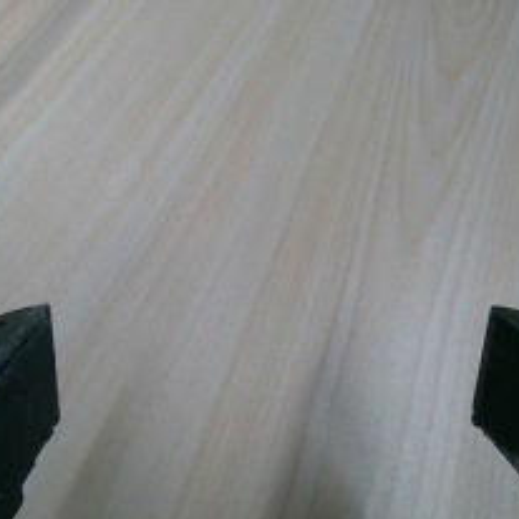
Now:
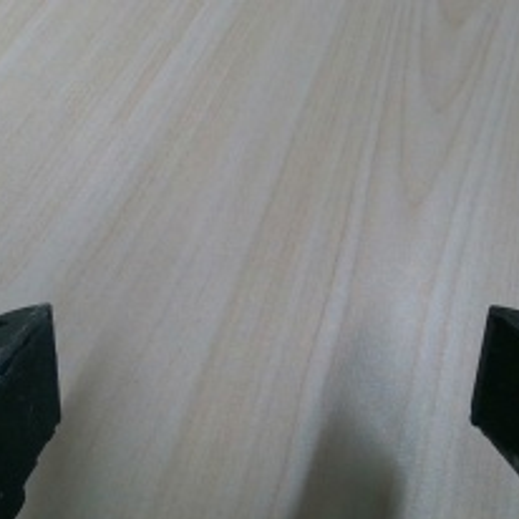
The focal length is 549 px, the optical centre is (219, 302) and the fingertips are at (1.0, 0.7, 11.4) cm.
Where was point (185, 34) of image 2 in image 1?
[206, 88]
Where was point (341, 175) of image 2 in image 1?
[346, 214]
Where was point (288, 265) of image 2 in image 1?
[298, 295]
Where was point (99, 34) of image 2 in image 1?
[130, 89]
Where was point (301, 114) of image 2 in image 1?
[310, 160]
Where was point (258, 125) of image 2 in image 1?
[271, 170]
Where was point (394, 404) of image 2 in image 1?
[395, 419]
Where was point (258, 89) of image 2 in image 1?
[271, 137]
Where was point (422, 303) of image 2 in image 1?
[420, 330]
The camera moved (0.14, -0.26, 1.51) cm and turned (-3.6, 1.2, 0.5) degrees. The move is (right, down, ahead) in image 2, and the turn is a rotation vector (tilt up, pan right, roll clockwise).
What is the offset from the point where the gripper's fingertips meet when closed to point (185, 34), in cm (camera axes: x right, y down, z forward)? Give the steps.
In image 1: (206, 88)
Lens distortion: small, but there's too little parallax to triangulate reliably
Depth by eye ≈ 16.2 cm
Right of the camera = (x − centre x) × depth ÷ focal length = (185 − 219) × 16.2 ÷ 549 = -1.0 cm
Down from the camera = (y − centre y) × depth ÷ focal length = (34 − 302) × 16.2 ÷ 549 = -7.9 cm
From the fingertips = (right, down, depth) − fingertips = (-1.0, -7.9, 16.2) − (1.0, 0.7, 11.4) = (-2.0, -8.6, 4.8) cm
Between the fingers? no
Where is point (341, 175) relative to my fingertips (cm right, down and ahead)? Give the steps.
In image 1: (346, 214)
Lens distortion: small
Without the rotation = (346, 214) rotated by (3.6, -1.2, -0.5) degrees = (334, 178)
Disparity in x = 334 − 341 = -7 px, too small to triangulate
Depth by eye ≈ 15.0 cm
Right of the camera = (x − centre x) × depth ÷ focal length = (341 − 219) × 15.0 ÷ 549 = 3.3 cm
Down from the camera = (y − centre y) × depth ÷ focal length = (175 − 302) × 15.0 ÷ 549 = -3.5 cm
From the fingertips = (right, down, depth) − fingertips = (3.3, -3.5, 15.0) − (1.0, 0.7, 11.4) = (2.3, -4.2, 3.6) cm
Between the fingers? no
